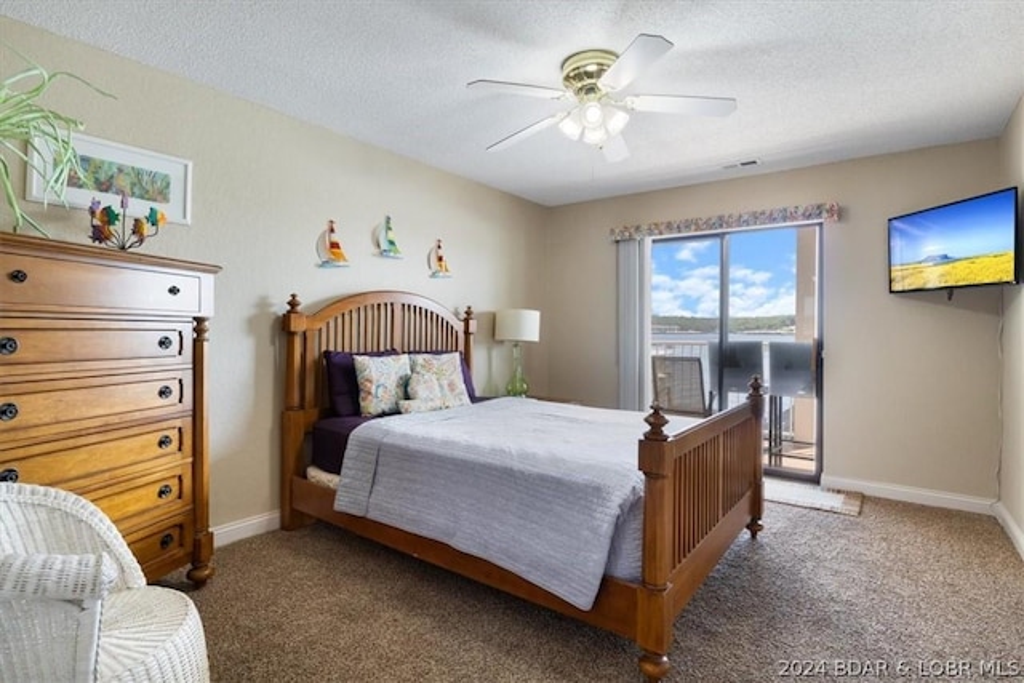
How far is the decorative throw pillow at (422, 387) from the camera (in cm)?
322.2
